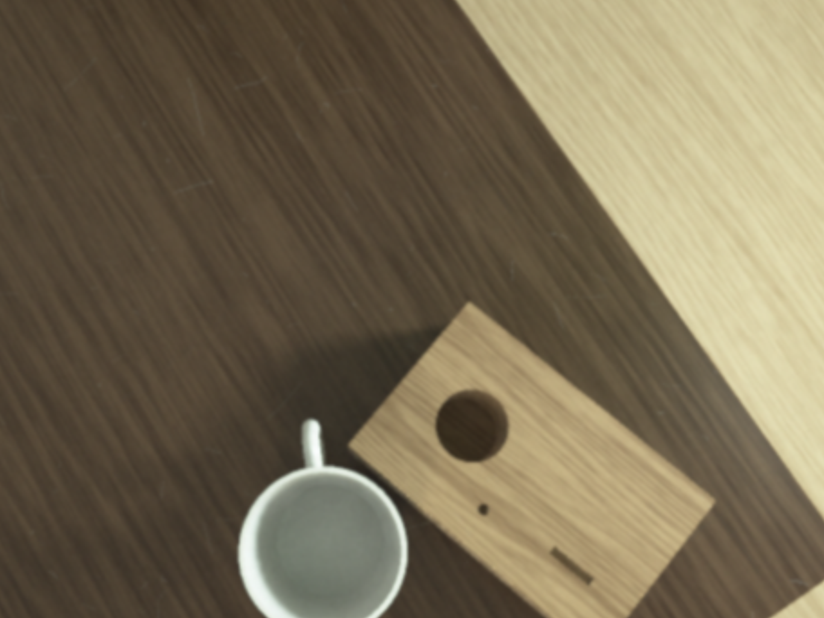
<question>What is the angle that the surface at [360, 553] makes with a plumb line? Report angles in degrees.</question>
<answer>Approx. 90°.</answer>
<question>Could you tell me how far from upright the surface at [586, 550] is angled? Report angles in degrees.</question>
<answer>Approx. 90°.</answer>
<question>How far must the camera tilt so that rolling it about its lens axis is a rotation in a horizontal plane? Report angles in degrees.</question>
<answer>Approx. 14°.</answer>
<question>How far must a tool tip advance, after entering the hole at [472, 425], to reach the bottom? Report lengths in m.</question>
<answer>Approx. 0.047 metres.</answer>
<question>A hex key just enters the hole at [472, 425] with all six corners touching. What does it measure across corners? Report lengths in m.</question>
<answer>Approx. 0.047 metres.</answer>
